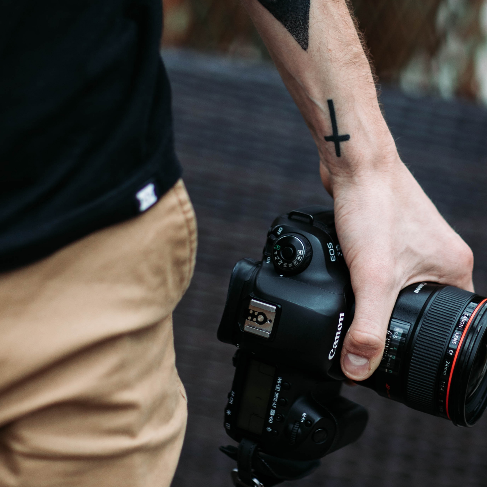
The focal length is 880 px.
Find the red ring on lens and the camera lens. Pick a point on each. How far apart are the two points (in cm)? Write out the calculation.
Red ring on lens: at (456, 355), depth ~ 55.8 cm
Camera lens: at (443, 352), depth ~ 56.0 cm
Offset across the image ~ 0.8 cm
Depth offset = 56.0 - 55.8 = 0.2 cm
Distance = sqrt(offset across the image**2 + depth offset**2) = sqrt(0.8**2 + 0.2**2) = 0.8 cm
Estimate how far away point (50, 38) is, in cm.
42.9
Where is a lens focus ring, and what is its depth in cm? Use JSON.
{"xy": [433, 347], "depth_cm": 56.3}
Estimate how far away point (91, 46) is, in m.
0.439
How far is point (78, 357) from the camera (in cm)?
44.1
